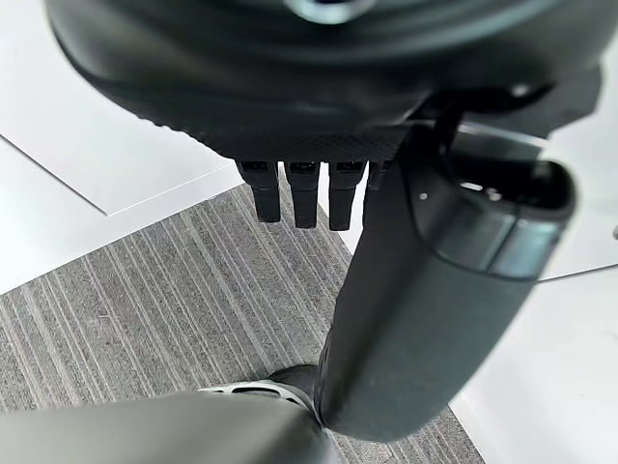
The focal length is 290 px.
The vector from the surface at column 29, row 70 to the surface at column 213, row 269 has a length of 42 centimetres.
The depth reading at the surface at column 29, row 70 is 26 centimetres.
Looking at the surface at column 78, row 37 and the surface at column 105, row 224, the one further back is the surface at column 105, row 224.
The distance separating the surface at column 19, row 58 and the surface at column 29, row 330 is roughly 53 centimetres.
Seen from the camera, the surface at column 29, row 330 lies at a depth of 55 centimetres.
